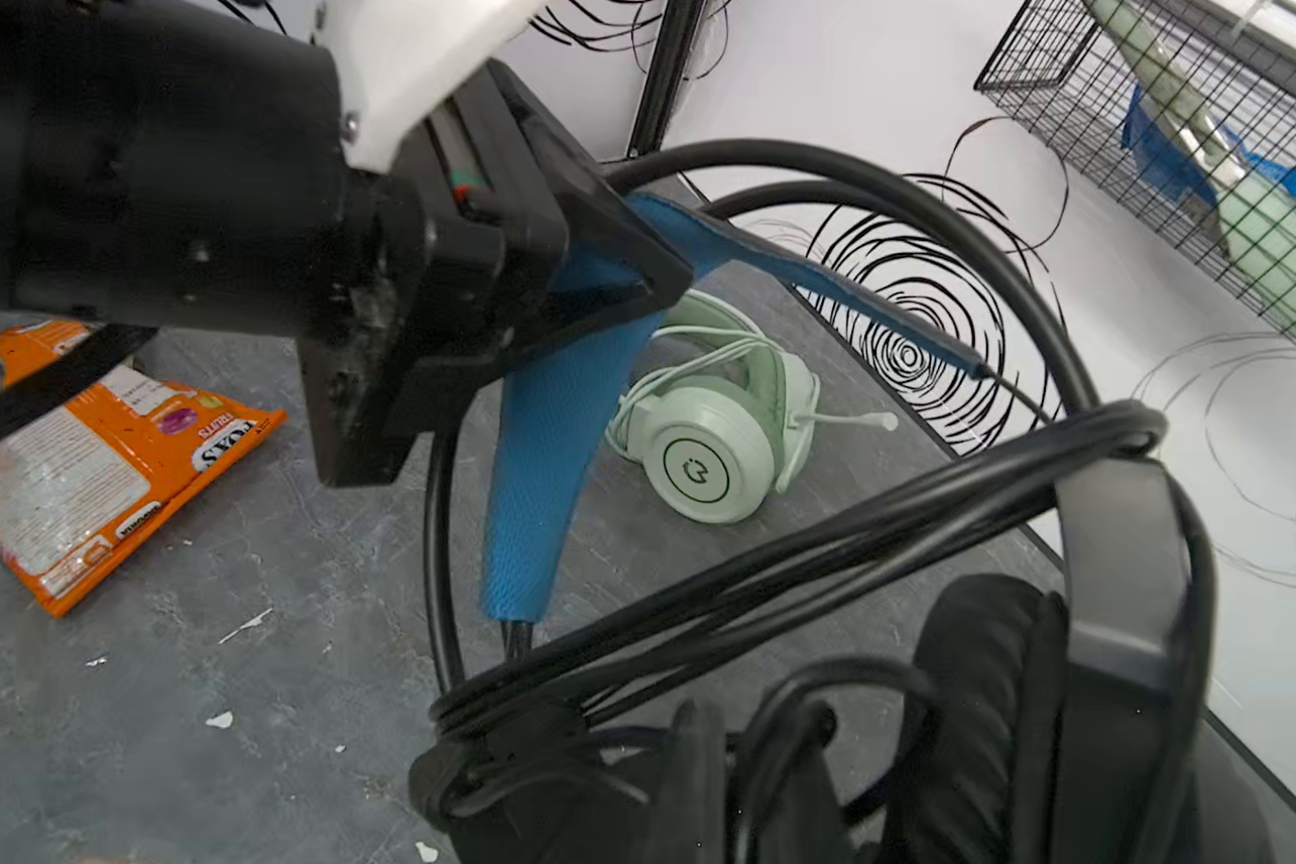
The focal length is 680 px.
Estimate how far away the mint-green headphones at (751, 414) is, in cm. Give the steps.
Real size ≈ 13.7 cm
Edges: (683, 513), (793, 354)
Size in the image = √((793 - 683)² + (513 - 354)²) = 193 px
Depth = focal length · real size / size in the image = 680 · 13.7 / 193 = 48.3 cm
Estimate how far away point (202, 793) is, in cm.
31.0
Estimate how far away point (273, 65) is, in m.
0.12
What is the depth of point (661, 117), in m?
0.88
